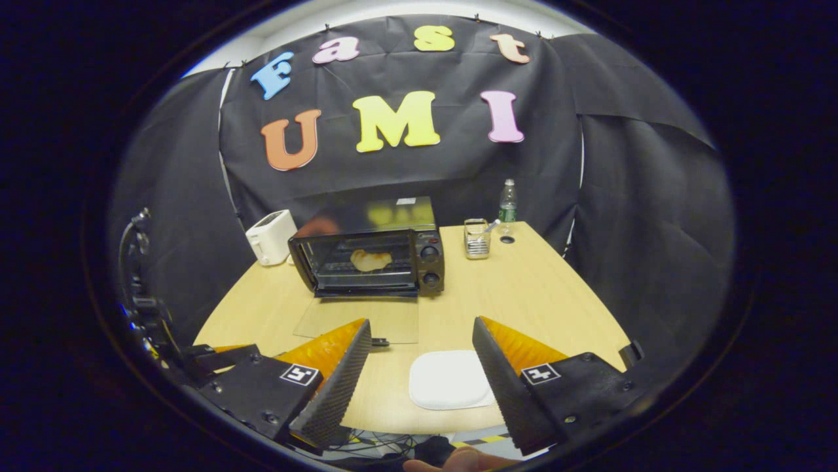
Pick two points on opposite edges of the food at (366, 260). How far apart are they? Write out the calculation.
True size: about 10.3 cm
Edge pixels: (349, 258), (388, 264)
Apparent size = sqrt((388 - 349)^2 + (264 - 258)^2) = 39 px
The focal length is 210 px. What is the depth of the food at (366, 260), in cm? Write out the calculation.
Distance from the camera = focal length * true size / apparent size = 210 * 10.3 / 39 = 55.5 cm
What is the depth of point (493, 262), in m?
0.591
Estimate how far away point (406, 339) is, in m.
0.384
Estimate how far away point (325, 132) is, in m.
0.709
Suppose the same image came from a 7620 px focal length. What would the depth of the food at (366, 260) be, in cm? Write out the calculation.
Distance from the camera = focal length * true size / apparent size = 7620 * 10.3 / 39 = 2012.5 cm
